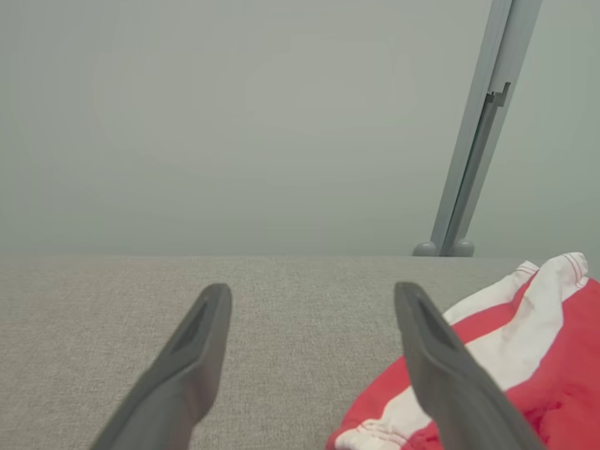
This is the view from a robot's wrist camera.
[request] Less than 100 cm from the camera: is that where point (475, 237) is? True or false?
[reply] True
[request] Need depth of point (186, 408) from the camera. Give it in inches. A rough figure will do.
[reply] Approx. 3 in
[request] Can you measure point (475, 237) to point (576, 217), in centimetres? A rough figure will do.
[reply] Approx. 19 cm
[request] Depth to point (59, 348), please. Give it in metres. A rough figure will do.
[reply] Approx. 0.25 m
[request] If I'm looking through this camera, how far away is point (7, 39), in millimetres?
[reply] Approx. 508 mm
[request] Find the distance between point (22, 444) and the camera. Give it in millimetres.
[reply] Approx. 186 mm
